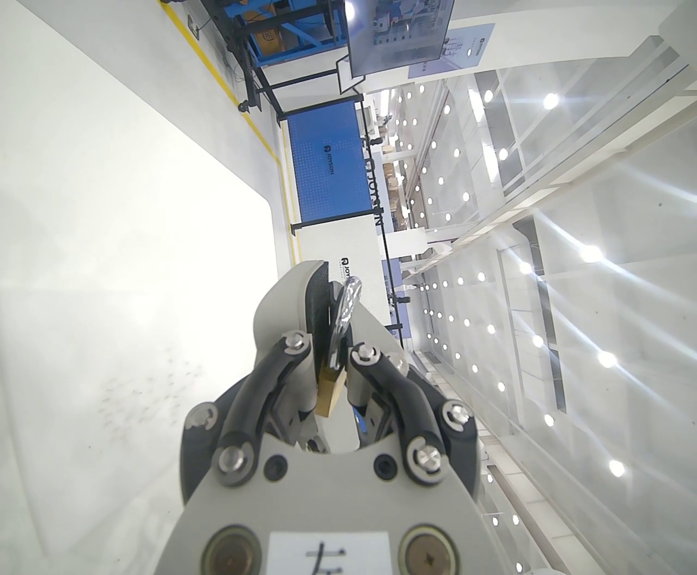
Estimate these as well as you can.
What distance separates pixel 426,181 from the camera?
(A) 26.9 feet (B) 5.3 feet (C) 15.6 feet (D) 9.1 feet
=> (A)
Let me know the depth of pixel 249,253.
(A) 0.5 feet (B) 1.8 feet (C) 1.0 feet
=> (B)
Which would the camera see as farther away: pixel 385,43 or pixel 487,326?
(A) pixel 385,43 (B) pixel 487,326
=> (B)
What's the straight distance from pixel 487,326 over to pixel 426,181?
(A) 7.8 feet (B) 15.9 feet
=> (B)
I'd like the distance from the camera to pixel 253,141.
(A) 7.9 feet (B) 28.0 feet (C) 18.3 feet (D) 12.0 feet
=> (A)
